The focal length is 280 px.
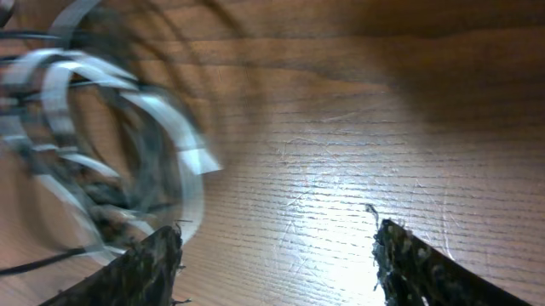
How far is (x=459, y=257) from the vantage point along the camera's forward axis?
129 millimetres

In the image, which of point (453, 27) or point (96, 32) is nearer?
point (453, 27)

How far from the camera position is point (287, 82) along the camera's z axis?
14.4 cm

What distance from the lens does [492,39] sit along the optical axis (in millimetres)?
105

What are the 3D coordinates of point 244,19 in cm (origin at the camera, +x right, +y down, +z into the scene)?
(-1.3, -7.0, 14.6)

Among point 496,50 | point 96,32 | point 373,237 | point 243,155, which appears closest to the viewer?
point 496,50

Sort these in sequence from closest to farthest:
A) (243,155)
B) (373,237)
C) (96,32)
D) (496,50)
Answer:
(496,50) < (373,237) < (243,155) < (96,32)

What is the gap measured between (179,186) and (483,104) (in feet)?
0.590

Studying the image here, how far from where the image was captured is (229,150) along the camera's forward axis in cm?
17.1

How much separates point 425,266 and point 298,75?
0.102m

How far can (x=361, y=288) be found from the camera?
155mm

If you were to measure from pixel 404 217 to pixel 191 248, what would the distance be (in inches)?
5.98

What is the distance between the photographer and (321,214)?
15.5 cm

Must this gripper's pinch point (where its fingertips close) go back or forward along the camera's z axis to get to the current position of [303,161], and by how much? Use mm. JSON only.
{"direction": "forward", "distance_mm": 57}

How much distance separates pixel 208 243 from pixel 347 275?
3.89 inches

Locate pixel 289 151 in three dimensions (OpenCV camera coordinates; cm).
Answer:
(1.1, 0.0, 15.4)

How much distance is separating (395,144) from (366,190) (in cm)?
2.8

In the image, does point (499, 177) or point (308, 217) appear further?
point (308, 217)

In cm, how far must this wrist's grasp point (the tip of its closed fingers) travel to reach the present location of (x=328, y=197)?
6.5

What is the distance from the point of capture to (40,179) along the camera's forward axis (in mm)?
285

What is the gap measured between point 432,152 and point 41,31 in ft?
0.967

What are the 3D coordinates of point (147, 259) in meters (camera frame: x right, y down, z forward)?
(-0.037, 0.033, 0.083)

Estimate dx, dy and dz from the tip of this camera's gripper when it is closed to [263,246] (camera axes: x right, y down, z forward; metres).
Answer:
(-0.004, 0.027, 0.084)

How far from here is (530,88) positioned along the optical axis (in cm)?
10.4

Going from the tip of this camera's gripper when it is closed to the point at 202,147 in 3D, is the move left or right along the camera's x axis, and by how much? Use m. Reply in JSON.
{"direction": "left", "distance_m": 0.044}

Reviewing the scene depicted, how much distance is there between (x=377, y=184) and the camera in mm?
137

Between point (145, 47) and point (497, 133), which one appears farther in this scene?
point (145, 47)
